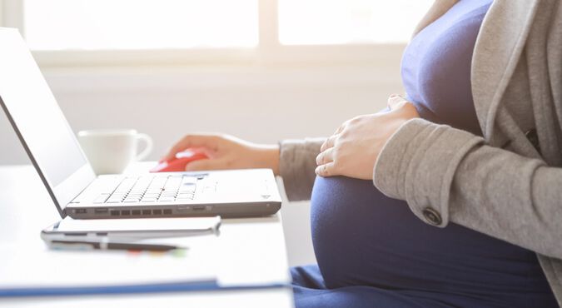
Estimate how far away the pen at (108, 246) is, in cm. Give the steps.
Edge pixels: (49, 242), (183, 248)
Real span across the view ~ 12.4 cm
Span in the image = sqrt((183 - 49)**2 + (248 - 242)**2) = 134 px
Focal length ~ 670 px
Distance = focal length * real span / span in the image = 670 * 12.4 / 134 = 62.0 cm
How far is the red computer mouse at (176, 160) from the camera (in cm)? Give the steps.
Edge pixels: (157, 172), (202, 149)
Real span across the view ~ 8.6 cm
Span in the image = sqrt((202 - 157)**2 + (172 - 149)**2) = 51 px
Distance = focal length * real span / span in the image = 670 * 8.6 / 51 = 113.0 cm
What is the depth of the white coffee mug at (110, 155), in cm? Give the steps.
Edge pixels: (81, 148), (153, 144)
Real span across the view ~ 12.7 cm
Span in the image = sqrt((153 - 81)**2 + (148 - 144)**2) = 72 px
Distance = focal length * real span / span in the image = 670 * 12.7 / 72 = 118.2 cm
